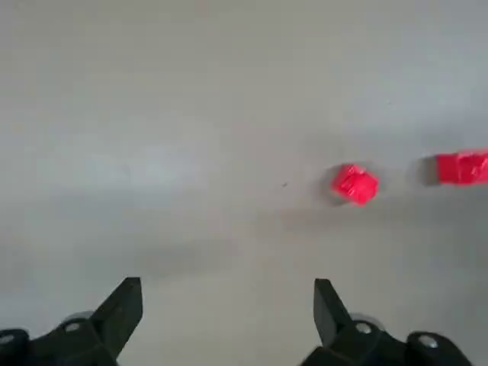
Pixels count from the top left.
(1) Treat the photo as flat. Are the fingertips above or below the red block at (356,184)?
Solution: Below.
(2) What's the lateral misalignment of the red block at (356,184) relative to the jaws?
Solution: Right 0.116 meters.
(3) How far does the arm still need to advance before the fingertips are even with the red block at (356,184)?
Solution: Roughly 0.145 meters.
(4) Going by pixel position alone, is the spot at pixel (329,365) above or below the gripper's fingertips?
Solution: Below.
